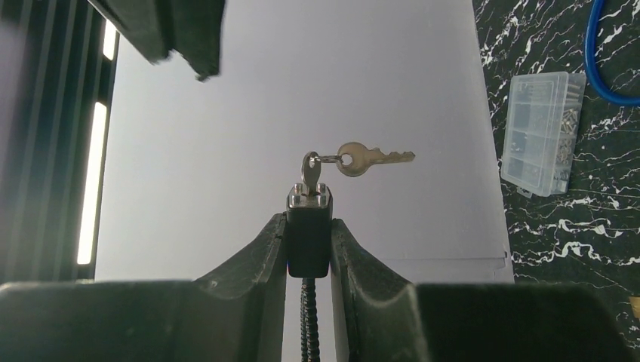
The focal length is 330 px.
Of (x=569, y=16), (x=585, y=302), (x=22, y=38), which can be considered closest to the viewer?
(x=585, y=302)

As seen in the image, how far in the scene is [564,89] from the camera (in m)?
0.493

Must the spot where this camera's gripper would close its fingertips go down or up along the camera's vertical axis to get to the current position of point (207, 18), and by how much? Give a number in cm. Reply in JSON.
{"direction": "up", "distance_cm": 10.5}

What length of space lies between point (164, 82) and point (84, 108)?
1.684 meters

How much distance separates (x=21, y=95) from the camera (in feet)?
5.639

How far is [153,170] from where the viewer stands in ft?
2.653

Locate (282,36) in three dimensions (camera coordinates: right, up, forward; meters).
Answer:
(-0.084, 0.395, 0.869)

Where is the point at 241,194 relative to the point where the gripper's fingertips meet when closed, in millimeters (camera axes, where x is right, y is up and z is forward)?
(-172, -7, 641)

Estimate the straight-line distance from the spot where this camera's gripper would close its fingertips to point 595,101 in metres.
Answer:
0.552

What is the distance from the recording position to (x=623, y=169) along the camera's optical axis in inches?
17.23

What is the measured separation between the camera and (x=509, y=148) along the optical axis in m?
0.624

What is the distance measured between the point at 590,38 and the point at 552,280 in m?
0.404

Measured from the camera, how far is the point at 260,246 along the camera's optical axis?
0.343 ft

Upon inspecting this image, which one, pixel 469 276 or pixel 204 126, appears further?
pixel 204 126

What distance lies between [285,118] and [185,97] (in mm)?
268

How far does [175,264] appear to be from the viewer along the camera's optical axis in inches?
30.15

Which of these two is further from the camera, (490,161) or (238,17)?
(238,17)

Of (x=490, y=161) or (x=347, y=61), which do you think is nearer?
(x=490, y=161)

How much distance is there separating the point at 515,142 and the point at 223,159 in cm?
63.4

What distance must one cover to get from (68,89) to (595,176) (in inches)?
100.26

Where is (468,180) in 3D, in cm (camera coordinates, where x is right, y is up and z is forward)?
(37.1, 0.8, 78.1)

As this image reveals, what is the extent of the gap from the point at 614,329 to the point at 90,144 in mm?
2556

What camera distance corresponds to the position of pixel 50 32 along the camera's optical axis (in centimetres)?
192.8

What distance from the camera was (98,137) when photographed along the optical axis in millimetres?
2173

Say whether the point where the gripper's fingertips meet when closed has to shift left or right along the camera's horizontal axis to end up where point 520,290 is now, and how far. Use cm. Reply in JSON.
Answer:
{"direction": "right", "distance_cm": 2.4}

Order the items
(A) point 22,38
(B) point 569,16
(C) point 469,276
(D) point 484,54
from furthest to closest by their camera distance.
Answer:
(A) point 22,38 > (D) point 484,54 > (C) point 469,276 > (B) point 569,16

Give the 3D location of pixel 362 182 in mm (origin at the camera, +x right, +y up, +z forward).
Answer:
(117, 3, 789)
